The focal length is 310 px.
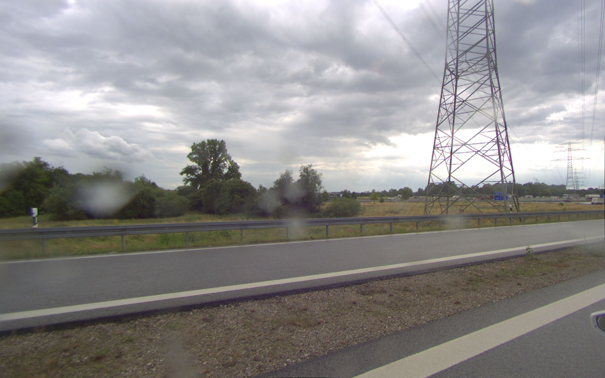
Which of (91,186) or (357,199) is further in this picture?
(91,186)

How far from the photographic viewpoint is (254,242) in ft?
36.4

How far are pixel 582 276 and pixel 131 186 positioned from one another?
226ft

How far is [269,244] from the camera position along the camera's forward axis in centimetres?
1195

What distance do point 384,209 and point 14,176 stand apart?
8670cm

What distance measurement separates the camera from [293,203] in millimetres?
57824

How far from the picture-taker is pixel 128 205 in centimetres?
6038

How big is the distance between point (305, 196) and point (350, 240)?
47.2m

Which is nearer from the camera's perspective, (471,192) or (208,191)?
(471,192)

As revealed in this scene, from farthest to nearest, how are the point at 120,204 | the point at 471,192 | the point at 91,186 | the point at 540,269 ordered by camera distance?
the point at 91,186, the point at 120,204, the point at 471,192, the point at 540,269

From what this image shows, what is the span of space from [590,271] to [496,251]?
97.2 inches

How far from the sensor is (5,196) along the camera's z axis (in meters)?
67.1

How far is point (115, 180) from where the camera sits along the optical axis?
61.4 meters

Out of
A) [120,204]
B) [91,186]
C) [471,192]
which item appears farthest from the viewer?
[91,186]

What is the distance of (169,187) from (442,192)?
186 ft

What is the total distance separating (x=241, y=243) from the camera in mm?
10678

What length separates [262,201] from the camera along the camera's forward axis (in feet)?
204

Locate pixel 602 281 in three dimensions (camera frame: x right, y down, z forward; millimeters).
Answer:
(5229, 1520, 5453)

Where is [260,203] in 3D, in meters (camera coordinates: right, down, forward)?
(-8.88, 2.43, 62.42)

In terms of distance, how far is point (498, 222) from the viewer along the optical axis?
20.2 m

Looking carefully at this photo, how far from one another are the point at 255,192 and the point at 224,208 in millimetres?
8193

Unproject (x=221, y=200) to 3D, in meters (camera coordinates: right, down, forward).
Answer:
(-18.83, 2.02, 69.66)
